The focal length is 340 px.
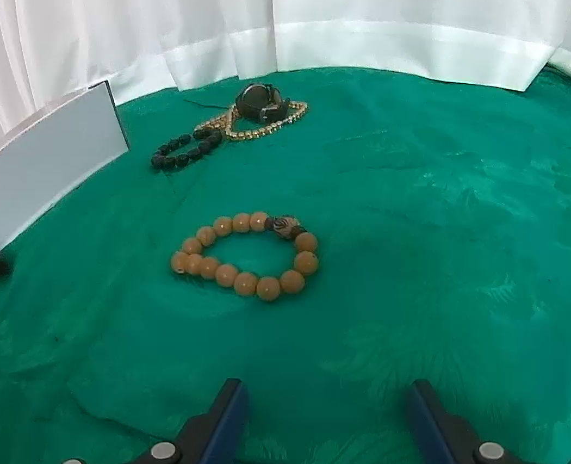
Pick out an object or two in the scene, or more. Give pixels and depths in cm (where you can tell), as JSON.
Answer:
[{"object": "dark watch", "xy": [256, 102], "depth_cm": 35.6}, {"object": "gold chain", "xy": [255, 128]}, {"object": "green patterned cloth", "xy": [494, 245], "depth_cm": 15.8}]

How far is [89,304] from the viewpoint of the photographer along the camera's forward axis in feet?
0.581

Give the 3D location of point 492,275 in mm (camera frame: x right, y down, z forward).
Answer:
(101, 18, 143)

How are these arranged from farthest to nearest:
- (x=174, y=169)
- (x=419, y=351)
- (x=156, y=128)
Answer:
(x=156, y=128), (x=174, y=169), (x=419, y=351)

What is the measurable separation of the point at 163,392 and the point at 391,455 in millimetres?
95

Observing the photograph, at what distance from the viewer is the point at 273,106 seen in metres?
0.338

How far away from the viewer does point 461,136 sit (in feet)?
0.858

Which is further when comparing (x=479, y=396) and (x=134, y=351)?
(x=134, y=351)

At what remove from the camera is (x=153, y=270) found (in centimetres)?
18.8

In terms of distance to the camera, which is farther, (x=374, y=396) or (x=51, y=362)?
(x=51, y=362)

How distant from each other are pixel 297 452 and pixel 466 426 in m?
0.059

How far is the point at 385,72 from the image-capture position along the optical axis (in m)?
0.465

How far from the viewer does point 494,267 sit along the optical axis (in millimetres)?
146

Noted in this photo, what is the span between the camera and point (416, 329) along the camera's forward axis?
5.09 inches

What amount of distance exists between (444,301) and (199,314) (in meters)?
0.114

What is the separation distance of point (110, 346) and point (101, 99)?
0.314 metres

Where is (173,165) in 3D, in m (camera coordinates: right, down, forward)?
(-0.104, -0.064, 0.301)

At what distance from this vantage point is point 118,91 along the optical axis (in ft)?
2.099
